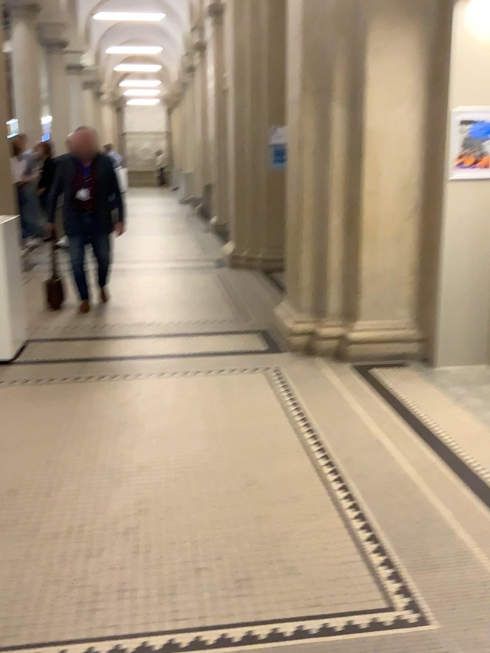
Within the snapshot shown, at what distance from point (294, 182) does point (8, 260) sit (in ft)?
6.98

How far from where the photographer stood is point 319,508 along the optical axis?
2.81 meters

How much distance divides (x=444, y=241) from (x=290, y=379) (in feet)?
4.58

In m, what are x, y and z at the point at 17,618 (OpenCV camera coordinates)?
(-0.72, 0.93, 2.18)

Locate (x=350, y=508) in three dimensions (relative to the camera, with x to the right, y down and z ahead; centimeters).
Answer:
(44, 76, 281)

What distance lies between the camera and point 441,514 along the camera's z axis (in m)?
2.74

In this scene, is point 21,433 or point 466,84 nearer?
point 21,433

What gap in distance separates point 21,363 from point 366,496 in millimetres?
2806

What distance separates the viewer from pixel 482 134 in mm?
4241

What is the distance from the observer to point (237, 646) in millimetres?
2049

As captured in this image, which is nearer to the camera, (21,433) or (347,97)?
(21,433)

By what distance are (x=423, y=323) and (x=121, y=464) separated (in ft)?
8.22

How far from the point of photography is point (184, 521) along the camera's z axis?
2.72 m

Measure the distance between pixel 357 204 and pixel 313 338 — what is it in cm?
103

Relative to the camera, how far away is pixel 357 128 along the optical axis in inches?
181

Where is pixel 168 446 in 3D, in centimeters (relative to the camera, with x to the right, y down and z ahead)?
(-39, 60, 342)

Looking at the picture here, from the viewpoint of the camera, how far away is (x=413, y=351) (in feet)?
15.7

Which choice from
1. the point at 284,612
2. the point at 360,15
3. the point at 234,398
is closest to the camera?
the point at 284,612

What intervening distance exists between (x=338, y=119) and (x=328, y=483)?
267cm

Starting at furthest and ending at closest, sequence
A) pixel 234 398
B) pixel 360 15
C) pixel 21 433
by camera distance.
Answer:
1. pixel 360 15
2. pixel 234 398
3. pixel 21 433

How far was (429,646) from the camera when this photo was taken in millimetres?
2026

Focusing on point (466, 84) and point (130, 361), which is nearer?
point (466, 84)

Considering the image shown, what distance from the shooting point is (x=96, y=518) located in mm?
2757
